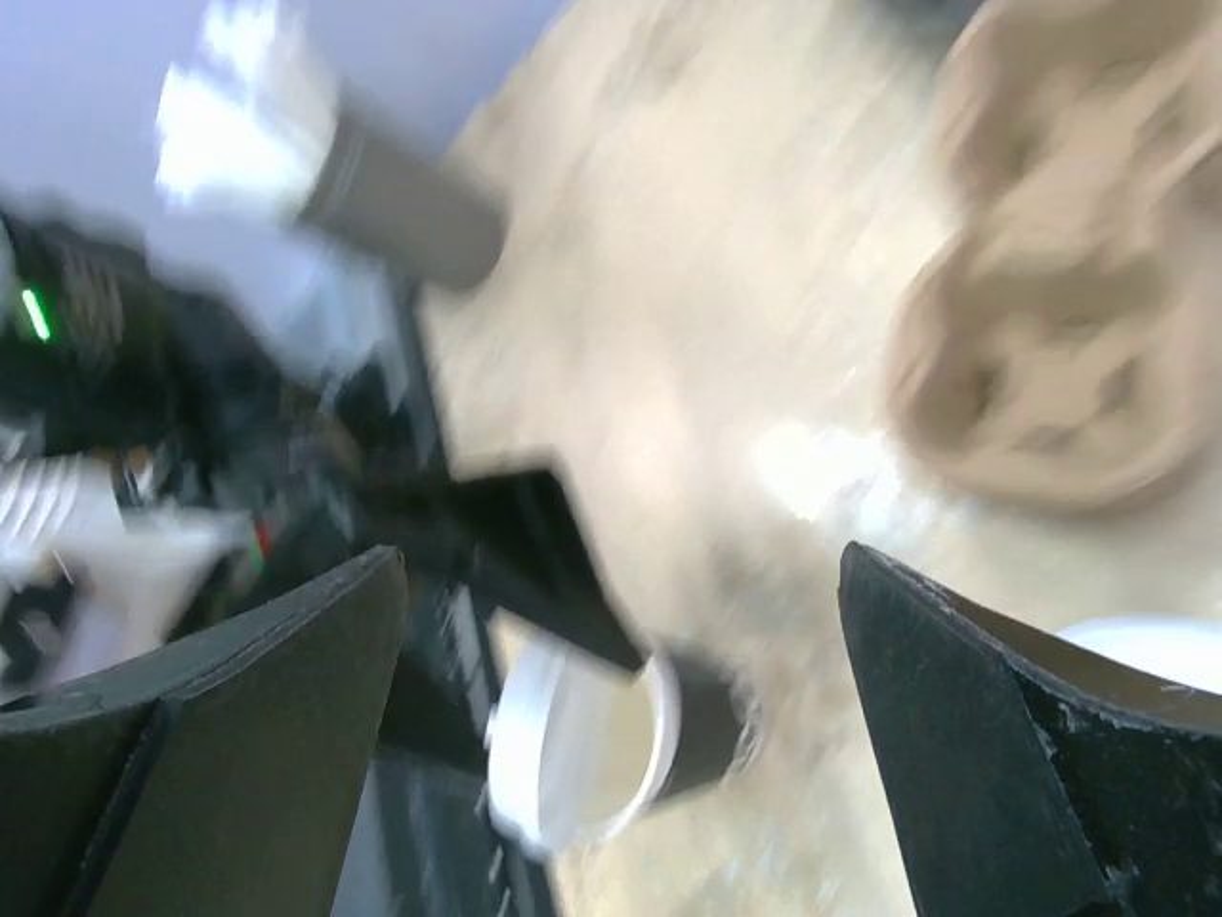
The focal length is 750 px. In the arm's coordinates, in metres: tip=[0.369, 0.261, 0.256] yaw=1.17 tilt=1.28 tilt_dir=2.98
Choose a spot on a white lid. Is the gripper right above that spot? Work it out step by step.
White lid: at (548, 740)
Spot straight below the gripper: (971, 648)
Gap right in the image ≈ -0.103 m
Gap up in the image ≈ -0.037 m
Image right, in the arm's axes = (cos(yaw), sin(yaw)) = (cos(1.17), sin(1.17)) = (0.390, 0.921)
Image up, in the arm's axes = (-sin(yaw), cos(yaw)) = (-0.921, 0.390)
Move = gap right × image right + gap up × image up = -0.103 × (0.390, 0.921) + (-0.037) × (-0.921, 0.390) = (-0.006, -0.109) m
Goal = tip + move = (0.369, 0.261) + (-0.006, -0.109) = (0.363, 0.152) m
Length of the move = √((-0.006)² + (-0.109)²) = 0.109 m
Lined up (within 0.02 m)? 0.109 ≥ 0.02, so no
